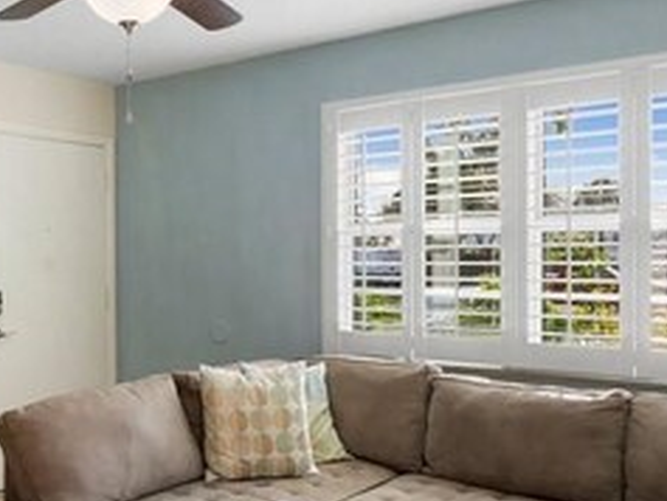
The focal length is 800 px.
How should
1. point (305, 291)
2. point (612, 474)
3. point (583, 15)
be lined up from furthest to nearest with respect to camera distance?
point (305, 291), point (583, 15), point (612, 474)

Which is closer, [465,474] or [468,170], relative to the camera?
[465,474]

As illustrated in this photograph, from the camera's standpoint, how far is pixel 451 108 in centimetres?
395

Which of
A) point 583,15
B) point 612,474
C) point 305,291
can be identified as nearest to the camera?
point 612,474

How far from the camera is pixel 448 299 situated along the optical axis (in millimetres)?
3953

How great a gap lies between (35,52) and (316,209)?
1.71 metres

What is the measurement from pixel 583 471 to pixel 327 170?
1.92 metres

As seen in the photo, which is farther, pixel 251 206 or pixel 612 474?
pixel 251 206

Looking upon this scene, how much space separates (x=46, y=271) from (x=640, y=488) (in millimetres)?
3180

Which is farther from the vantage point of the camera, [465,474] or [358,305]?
[358,305]

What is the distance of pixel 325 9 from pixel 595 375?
76.8 inches

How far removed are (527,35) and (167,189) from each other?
7.12 feet

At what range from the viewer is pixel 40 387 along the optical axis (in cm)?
447

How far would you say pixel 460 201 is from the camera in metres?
3.91

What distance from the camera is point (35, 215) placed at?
175 inches

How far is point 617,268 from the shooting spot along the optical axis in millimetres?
3567

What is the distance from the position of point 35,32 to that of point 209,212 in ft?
4.66

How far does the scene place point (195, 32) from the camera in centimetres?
387

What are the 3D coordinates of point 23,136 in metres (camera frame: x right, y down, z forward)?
(-1.77, -0.65, 4.37)

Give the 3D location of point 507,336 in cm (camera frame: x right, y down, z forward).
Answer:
(74, 39, 380)

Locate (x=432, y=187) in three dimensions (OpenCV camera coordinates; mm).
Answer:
(435, -301, 3996)

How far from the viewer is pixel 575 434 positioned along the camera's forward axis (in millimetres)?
3134

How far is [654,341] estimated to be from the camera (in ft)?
11.5
